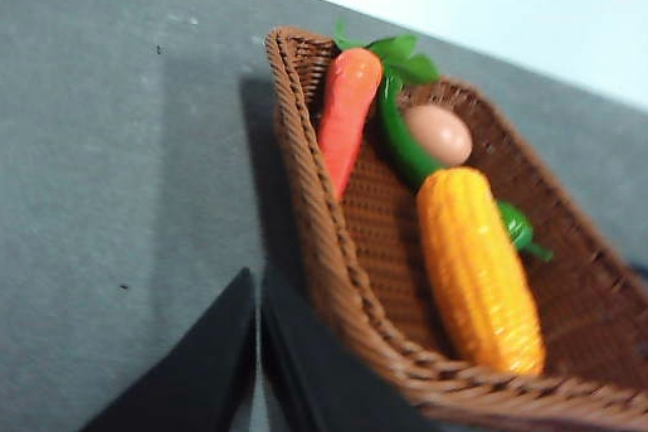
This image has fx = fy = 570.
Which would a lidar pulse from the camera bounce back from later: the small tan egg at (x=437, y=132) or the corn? the small tan egg
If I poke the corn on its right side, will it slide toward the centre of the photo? yes
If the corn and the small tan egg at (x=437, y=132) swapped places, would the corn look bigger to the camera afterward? no
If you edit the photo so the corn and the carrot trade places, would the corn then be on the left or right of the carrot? left
